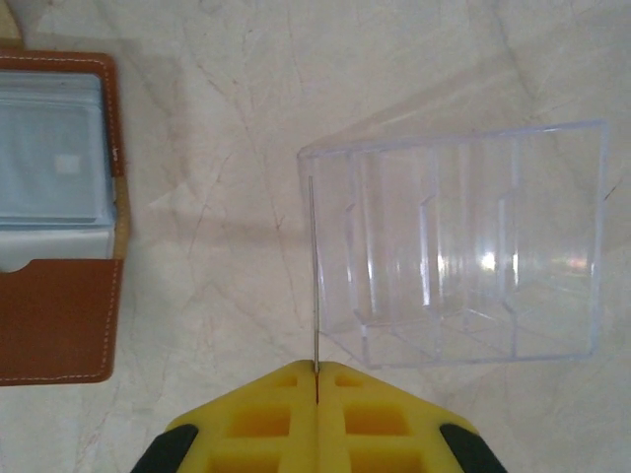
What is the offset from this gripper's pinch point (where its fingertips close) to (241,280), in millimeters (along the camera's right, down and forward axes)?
(-40, -12, 121)

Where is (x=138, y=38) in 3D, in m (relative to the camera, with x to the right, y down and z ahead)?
(-0.082, -0.095, 0.184)

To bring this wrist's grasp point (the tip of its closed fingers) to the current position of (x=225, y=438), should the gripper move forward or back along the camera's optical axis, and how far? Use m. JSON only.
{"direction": "back", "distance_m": 0.032}

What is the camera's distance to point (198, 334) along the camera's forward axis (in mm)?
218

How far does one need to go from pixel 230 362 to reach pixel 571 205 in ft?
0.712

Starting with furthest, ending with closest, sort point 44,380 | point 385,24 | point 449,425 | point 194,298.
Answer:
point 194,298, point 385,24, point 44,380, point 449,425

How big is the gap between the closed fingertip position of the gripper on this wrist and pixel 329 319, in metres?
0.131

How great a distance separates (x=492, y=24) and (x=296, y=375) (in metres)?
0.204

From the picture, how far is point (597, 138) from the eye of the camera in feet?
0.705

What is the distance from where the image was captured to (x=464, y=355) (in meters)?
0.237

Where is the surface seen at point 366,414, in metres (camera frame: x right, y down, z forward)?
(0.010, 0.032, 0.071)

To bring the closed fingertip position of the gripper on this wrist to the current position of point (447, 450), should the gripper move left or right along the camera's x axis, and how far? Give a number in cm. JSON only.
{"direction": "right", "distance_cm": 1.8}

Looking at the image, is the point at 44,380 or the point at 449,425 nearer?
the point at 449,425

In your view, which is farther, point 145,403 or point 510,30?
point 145,403

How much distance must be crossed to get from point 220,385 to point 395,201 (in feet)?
0.481

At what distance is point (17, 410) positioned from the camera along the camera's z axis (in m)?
0.218

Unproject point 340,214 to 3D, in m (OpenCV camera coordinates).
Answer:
(0.016, -0.013, 0.211)

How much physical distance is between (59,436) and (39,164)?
0.158 m

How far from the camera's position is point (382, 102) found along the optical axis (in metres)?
0.200

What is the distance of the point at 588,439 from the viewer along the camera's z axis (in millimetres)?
259

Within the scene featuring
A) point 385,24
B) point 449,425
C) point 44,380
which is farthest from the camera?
point 385,24

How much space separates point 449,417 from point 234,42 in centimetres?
18.6

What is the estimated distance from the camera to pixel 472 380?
0.241 m

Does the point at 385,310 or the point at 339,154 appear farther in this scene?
the point at 385,310

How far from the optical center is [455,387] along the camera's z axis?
0.241 meters

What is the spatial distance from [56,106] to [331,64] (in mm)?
132

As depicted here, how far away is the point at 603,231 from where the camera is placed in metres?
0.228
